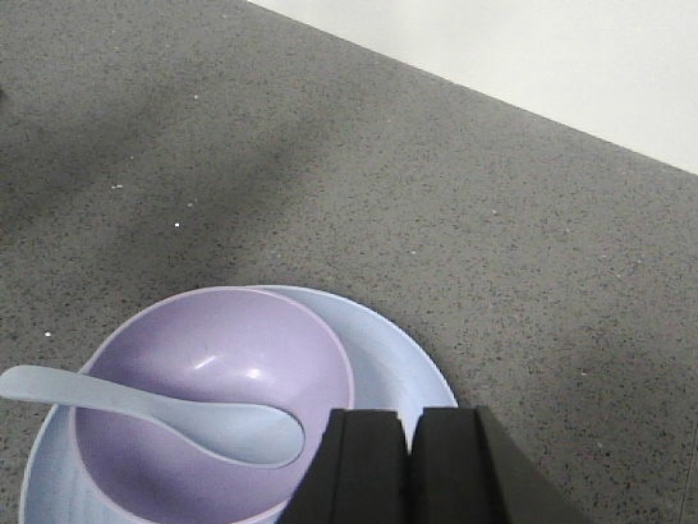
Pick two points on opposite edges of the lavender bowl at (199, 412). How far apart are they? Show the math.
Actual span ≈ 13.0 cm
Opposite edges: (131, 515), (279, 295)
Span in pixels = √((279 − 131)² + (515 − 295)²) = 265 px
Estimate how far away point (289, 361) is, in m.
0.365
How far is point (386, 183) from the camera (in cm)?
51.4
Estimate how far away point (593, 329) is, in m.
0.450
